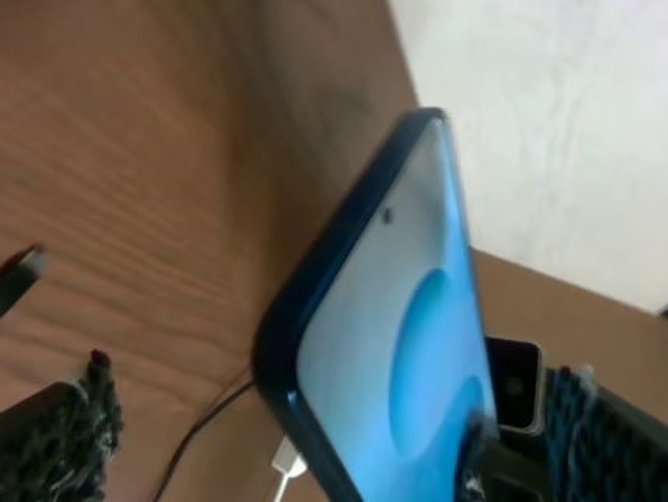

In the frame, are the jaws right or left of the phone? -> left
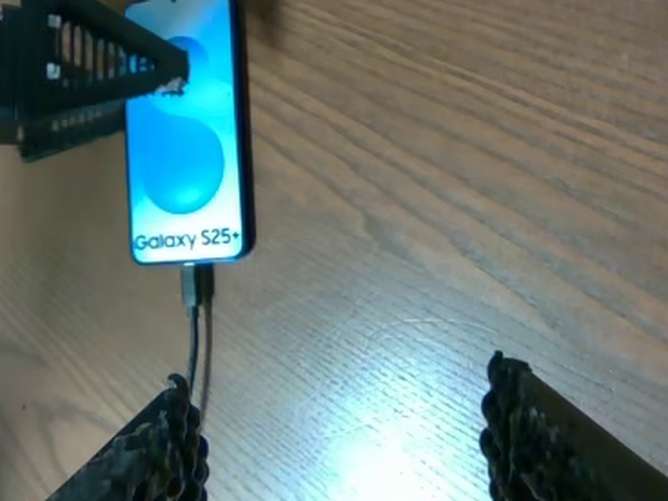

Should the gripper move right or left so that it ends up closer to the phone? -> left
